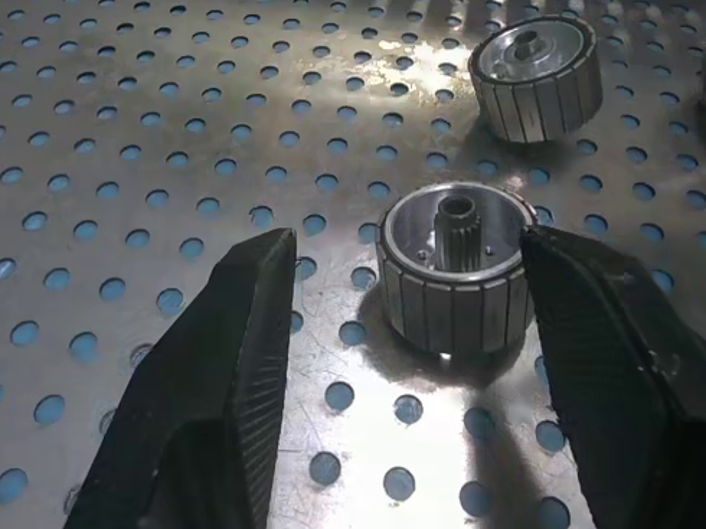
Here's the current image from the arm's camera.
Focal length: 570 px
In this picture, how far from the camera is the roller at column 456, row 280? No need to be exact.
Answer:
11 centimetres
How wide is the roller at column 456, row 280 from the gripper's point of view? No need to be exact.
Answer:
3 centimetres
